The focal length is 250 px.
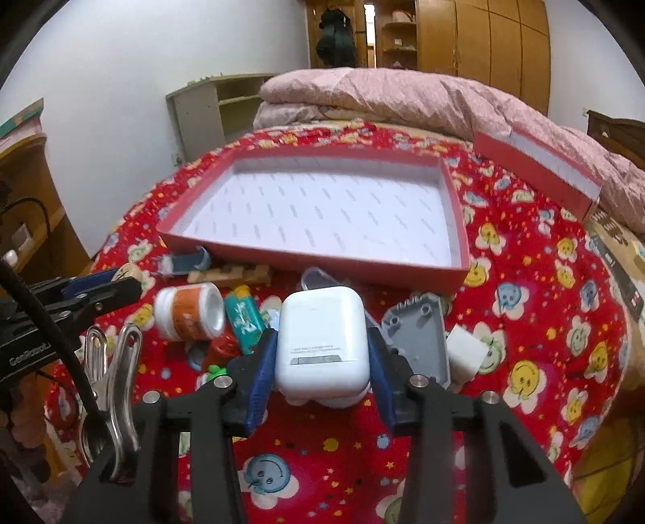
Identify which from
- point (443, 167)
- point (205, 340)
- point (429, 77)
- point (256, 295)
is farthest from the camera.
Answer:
point (429, 77)

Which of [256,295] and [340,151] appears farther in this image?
[340,151]

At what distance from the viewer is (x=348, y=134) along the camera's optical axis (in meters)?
0.47

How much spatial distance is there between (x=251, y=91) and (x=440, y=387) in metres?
1.95

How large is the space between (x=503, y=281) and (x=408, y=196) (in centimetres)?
13.6

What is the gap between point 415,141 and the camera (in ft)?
1.49

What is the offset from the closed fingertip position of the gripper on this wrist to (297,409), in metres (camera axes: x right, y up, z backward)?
(-0.016, -0.048, -0.005)

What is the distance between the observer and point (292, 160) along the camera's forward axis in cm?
30.0

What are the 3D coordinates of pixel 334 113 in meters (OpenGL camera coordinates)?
(0.040, 0.525, -0.711)

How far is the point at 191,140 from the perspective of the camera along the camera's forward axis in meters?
1.26

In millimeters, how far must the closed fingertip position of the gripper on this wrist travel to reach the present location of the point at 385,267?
65

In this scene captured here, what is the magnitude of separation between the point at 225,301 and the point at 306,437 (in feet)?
0.37

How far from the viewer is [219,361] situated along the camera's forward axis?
0.473 feet

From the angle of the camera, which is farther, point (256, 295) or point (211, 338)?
point (256, 295)

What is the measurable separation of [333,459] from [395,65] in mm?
3537

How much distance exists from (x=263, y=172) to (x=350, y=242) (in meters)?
0.18

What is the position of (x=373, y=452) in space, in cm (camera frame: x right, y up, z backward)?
(3.0, -10.5, -11.4)

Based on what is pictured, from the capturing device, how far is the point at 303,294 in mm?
123

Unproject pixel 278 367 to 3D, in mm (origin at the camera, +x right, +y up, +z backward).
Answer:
(-19, -42, -101)

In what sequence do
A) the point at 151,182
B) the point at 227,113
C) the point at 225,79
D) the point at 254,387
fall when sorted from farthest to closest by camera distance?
1. the point at 227,113
2. the point at 151,182
3. the point at 225,79
4. the point at 254,387

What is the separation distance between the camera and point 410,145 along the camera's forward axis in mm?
424

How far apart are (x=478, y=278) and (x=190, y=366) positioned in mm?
241

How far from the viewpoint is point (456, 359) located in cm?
12.3

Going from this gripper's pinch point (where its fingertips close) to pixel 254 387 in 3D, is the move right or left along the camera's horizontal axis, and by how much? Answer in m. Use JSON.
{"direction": "left", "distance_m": 0.025}

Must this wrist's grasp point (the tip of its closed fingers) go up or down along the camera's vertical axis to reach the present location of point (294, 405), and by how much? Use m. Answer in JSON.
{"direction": "down", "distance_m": 0.046}

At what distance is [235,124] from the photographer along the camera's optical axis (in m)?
1.57

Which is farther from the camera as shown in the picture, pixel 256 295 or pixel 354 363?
pixel 256 295
